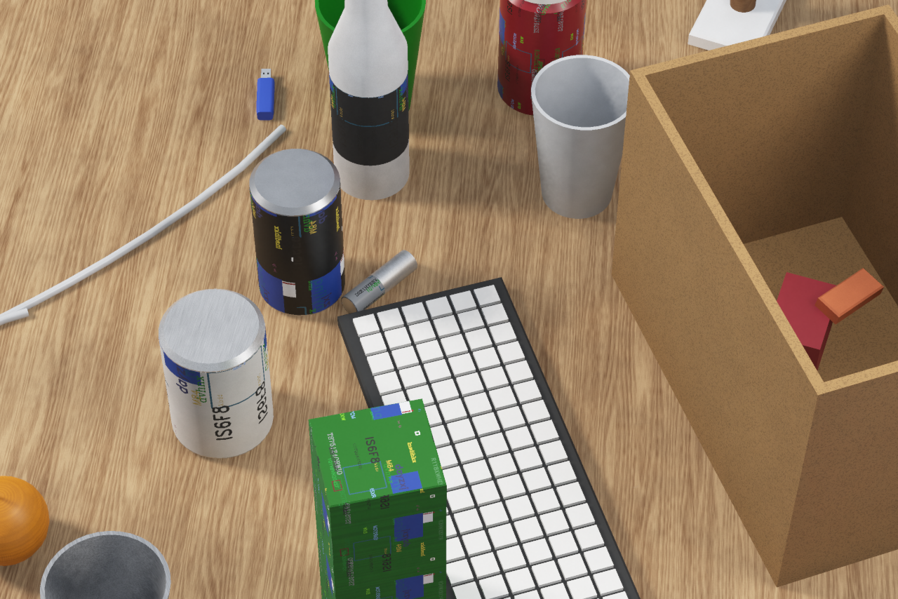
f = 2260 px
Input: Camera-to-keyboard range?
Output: 1.61 m
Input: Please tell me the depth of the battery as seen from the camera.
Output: 1.71 m
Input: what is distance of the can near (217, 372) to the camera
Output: 1.54 m
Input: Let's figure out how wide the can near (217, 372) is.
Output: 0.07 m
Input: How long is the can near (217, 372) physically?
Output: 0.13 m
